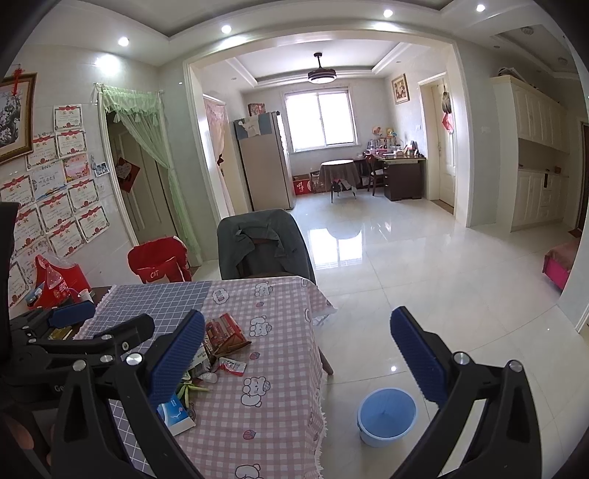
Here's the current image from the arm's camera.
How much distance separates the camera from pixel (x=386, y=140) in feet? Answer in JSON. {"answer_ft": 14.6}
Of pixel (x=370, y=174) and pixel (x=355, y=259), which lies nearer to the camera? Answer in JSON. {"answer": "pixel (x=355, y=259)"}
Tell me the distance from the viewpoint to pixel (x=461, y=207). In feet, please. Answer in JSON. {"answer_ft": 8.0}
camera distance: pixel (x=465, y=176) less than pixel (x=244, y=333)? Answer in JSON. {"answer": false}
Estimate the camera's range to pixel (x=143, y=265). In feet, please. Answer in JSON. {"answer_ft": 4.0}
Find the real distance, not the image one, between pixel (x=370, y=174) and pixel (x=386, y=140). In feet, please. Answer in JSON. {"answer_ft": 3.7}
